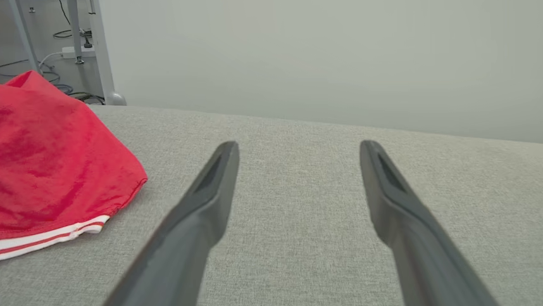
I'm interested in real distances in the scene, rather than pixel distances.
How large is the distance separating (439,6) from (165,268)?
25.77 inches

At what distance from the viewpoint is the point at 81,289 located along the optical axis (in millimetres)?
227

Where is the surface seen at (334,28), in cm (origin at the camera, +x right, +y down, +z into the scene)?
(12.4, -24.7, 58.8)

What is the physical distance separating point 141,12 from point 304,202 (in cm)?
54.2

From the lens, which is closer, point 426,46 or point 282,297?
point 282,297

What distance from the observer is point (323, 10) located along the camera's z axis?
22.48 inches

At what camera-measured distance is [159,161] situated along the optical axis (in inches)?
13.62

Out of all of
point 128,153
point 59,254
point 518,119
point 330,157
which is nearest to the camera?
point 59,254

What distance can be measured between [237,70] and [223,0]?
14.2cm

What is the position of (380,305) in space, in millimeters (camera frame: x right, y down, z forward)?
(81, 112, 231)

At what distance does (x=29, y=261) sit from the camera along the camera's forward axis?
0.241m

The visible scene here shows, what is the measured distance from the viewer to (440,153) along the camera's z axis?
1.364 ft

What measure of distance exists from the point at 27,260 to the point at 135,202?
8.7 centimetres

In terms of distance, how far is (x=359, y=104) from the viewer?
0.679 meters

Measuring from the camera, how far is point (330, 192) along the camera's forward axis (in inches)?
12.66

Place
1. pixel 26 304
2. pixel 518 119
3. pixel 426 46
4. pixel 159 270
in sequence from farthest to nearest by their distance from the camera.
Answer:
pixel 518 119 → pixel 426 46 → pixel 26 304 → pixel 159 270

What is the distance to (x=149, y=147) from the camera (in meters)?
0.366

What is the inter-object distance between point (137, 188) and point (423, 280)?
0.890 feet

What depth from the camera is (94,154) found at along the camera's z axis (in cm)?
28.6

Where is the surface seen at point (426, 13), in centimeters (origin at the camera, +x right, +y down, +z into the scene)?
(29.6, -26.5, 55.2)

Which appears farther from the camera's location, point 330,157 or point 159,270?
point 330,157

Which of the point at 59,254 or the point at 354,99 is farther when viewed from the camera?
the point at 354,99

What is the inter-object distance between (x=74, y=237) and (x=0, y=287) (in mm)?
54
